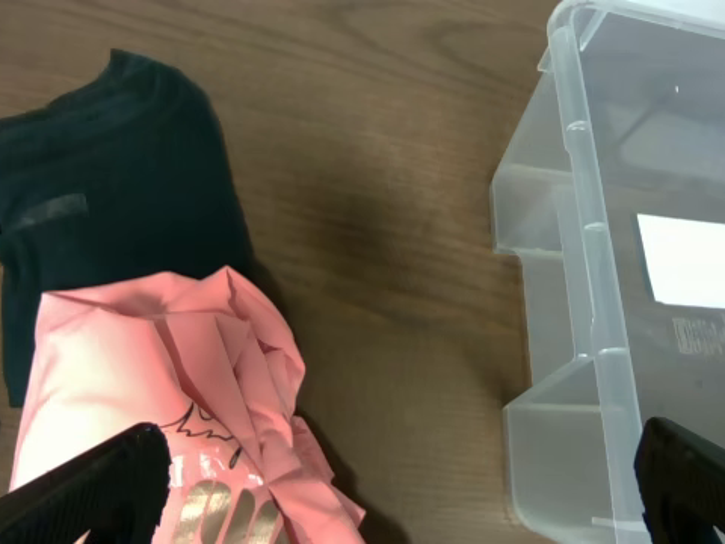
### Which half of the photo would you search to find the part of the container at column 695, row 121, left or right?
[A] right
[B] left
[A] right

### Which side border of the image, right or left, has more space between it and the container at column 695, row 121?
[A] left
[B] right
[A] left

